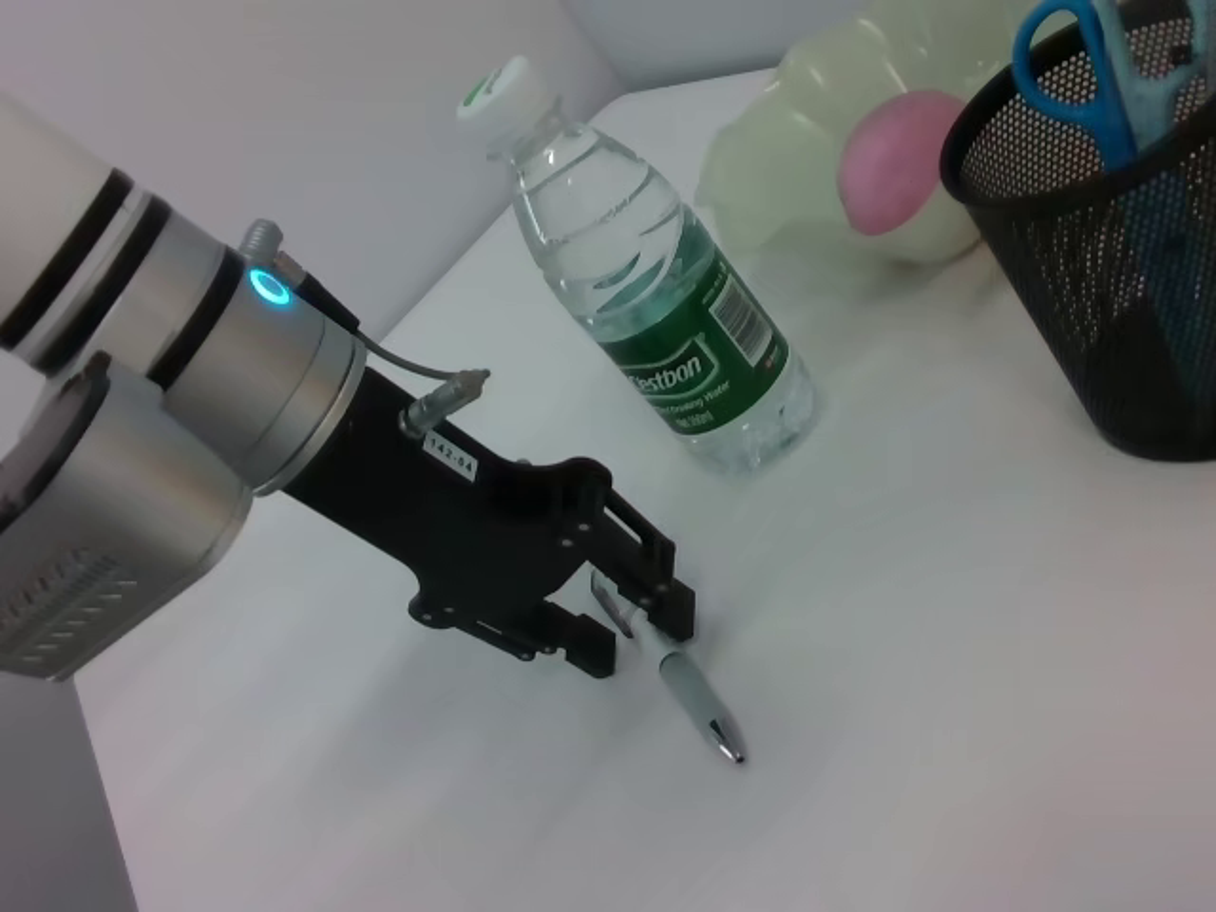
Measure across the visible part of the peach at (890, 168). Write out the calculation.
True span ≈ 5.8 cm
Edge pixels: (871, 234), (914, 92)
Span in the image = sqrt((914 - 871)^2 + (234 - 92)^2) = 148 px
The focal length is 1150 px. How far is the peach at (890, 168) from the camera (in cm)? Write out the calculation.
Distance from the camera = focal length * true span / span in the image = 1150 * 5.8 / 148 = 45.1 cm
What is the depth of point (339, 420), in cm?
32.4
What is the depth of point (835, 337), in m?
0.493
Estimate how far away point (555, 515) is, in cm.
36.6
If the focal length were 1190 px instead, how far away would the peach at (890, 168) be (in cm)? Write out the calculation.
Distance from the camera = focal length * true span / span in the image = 1190 * 5.8 / 148 = 46.6 cm
